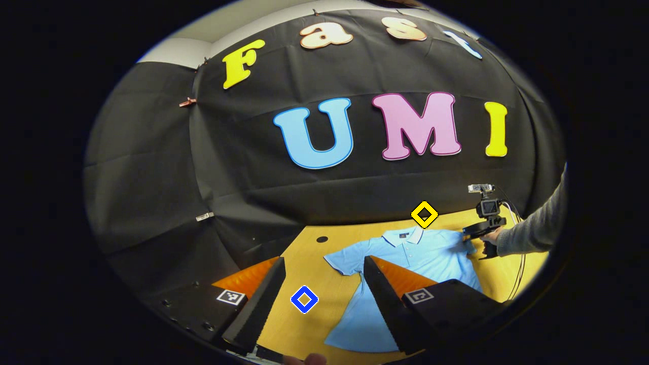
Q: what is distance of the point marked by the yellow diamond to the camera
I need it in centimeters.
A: ~62.2 centimetres
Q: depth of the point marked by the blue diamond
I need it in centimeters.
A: ~35.1 centimetres
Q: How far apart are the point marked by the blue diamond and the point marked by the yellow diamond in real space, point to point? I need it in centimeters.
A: ~61.9 centimetres
